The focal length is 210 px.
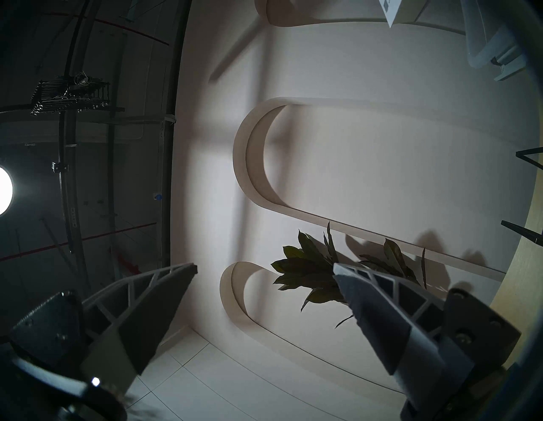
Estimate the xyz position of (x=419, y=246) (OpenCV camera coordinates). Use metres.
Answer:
(0.990, 0.242, 1.227)

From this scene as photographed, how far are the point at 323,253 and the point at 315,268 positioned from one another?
0.243 metres

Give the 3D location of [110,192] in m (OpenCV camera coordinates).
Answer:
(-2.655, -0.287, 3.227)

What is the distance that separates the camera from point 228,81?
5.136ft

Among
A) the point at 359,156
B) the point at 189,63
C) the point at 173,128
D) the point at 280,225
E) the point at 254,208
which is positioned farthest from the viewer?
the point at 173,128

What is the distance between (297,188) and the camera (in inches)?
63.70

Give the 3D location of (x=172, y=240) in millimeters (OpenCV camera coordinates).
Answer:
(-1070, 354, 2274)

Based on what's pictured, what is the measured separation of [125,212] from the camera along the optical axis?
349.3 centimetres

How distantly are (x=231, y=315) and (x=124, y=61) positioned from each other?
4.075 meters

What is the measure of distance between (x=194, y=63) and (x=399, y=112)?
5.703ft

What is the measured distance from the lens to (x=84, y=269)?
9.781 ft

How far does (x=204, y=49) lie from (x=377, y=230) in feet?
6.742

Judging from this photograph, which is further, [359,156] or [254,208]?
[254,208]

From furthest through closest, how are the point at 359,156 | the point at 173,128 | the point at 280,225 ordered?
1. the point at 173,128
2. the point at 280,225
3. the point at 359,156

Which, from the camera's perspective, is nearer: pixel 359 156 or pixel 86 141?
pixel 359 156

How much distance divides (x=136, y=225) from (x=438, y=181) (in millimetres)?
4362

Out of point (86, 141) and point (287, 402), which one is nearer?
point (287, 402)

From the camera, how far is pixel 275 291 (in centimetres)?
186.7

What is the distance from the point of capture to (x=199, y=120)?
178.4cm

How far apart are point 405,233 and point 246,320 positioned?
1700 millimetres

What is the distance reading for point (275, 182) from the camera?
1.712 meters

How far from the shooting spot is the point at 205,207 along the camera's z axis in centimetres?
191.2

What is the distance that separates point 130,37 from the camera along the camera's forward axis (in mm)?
2680
